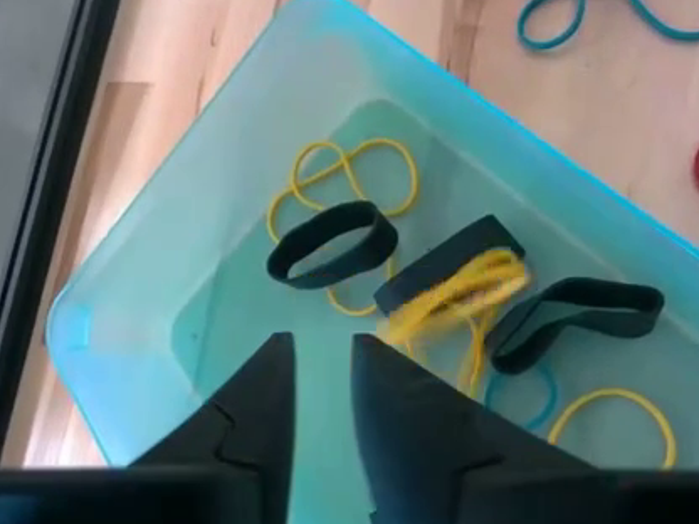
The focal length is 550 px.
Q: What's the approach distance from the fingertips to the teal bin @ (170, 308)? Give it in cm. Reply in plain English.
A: Moving straight along its axis, the tool tip reaches the level of the teal bin @ (170, 308) after 16.3 cm.
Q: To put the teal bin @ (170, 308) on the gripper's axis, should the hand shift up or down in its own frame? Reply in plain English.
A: In the gripper's frame, the vertical direction toward the teal bin @ (170, 308) is down.
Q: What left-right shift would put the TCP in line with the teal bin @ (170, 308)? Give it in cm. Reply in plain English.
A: The side-to-side move that centers the gripper on the teal bin @ (170, 308) is 6.5 cm left.
